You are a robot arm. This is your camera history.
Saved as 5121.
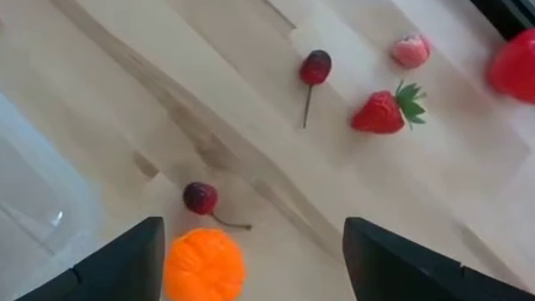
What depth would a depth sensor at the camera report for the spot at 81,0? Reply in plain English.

26 centimeters or so.

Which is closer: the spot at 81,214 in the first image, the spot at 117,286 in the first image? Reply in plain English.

The spot at 117,286 in the first image is the nearer one.

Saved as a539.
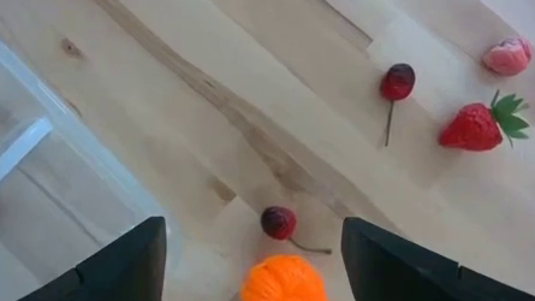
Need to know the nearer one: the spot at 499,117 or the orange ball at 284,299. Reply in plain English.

Pretty sure it's the orange ball at 284,299.

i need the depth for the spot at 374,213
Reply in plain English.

About 27 centimeters from the camera.

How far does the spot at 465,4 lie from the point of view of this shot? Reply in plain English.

Roughly 30 centimeters from the viewpoint.

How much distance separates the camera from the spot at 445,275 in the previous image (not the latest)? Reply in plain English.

The depth is 7 centimeters.

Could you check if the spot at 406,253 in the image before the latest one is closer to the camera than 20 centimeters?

yes

